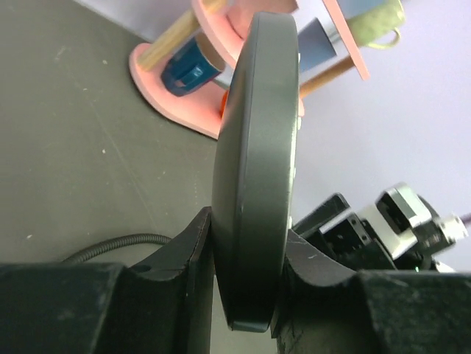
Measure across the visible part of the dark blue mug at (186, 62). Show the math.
True span ≈ 7.3 cm
Edge pixels: (178, 51), (202, 84)
Apparent span = √((202 − 178)² + (84 − 51)²) = 41 px
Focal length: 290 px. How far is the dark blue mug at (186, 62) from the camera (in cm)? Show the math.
Distance = focal length × true span / apparent span = 290 × 7.3 / 41 = 51.6 cm
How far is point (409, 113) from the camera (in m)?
0.77
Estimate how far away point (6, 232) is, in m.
0.28
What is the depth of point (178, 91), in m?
0.56
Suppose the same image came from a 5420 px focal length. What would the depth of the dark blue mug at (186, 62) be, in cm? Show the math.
Distance = focal length × true span / apparent span = 5420 × 7.3 / 41 = 965.0 cm
